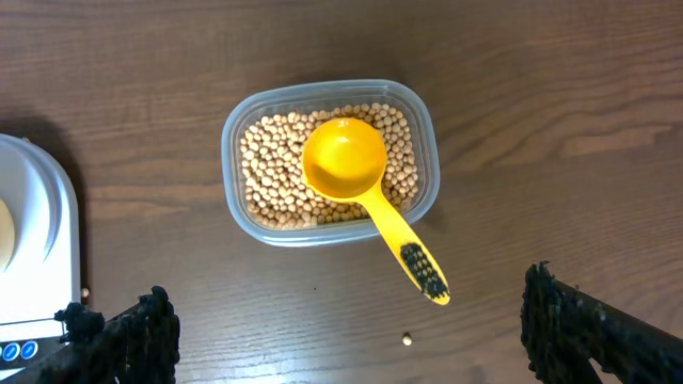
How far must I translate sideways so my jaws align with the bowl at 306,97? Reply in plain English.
0.026 metres left.
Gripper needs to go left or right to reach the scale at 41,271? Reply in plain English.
That's left.
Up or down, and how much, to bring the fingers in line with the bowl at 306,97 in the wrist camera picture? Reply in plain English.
Shift 0.025 metres up to line up.
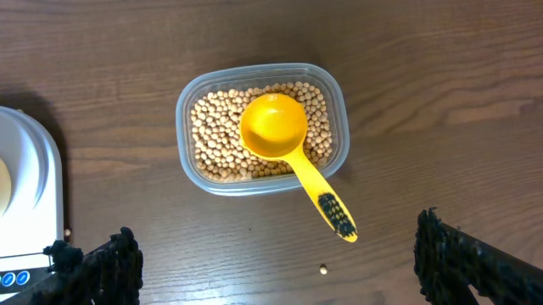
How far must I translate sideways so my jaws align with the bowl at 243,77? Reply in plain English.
0.026 metres left.
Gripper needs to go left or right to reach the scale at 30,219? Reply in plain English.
That's left.
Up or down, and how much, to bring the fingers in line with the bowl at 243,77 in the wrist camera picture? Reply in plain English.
Shift 0.025 metres up to line up.
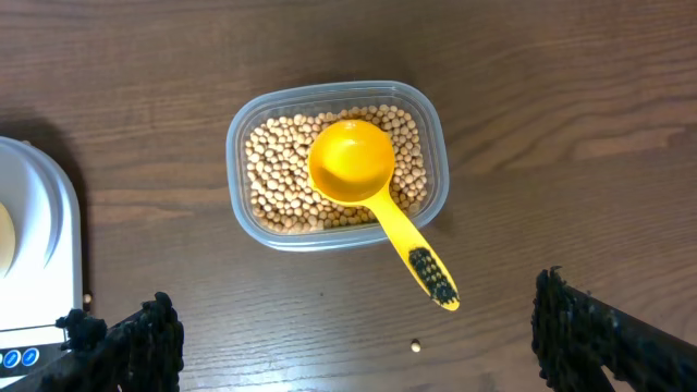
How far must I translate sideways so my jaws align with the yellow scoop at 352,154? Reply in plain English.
0.004 metres right.
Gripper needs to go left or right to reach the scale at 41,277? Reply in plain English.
That's left.
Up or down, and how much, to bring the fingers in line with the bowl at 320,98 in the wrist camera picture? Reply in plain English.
Shift 0.026 metres up to line up.
